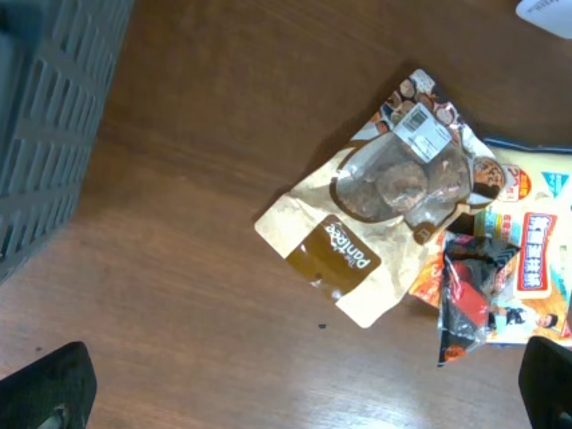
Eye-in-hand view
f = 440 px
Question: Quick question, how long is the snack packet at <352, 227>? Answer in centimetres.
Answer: 22.1 centimeters

